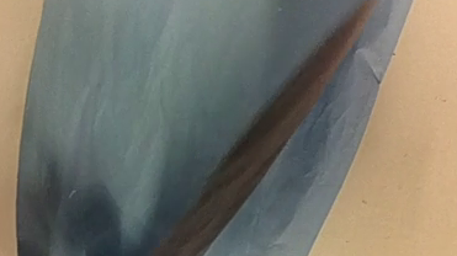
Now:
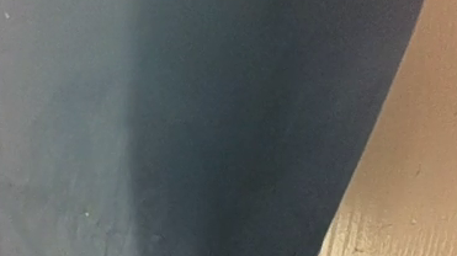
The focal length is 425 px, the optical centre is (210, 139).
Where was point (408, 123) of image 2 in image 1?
[403, 125]
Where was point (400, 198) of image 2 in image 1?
[394, 170]
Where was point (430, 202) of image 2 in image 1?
[412, 176]
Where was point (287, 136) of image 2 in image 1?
[334, 117]
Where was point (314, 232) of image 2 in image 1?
[339, 183]
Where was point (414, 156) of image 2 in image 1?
[404, 145]
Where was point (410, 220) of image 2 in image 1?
[399, 186]
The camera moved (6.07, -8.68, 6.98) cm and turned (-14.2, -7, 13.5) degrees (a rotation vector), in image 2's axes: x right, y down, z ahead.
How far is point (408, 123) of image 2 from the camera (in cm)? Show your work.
In image 1: (403, 125)
Lens distortion: too large to triangulate
Depth ~ 13.6 cm
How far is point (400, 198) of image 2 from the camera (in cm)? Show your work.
In image 1: (394, 170)
Lens distortion: too large to triangulate
Depth ~ 14.2 cm
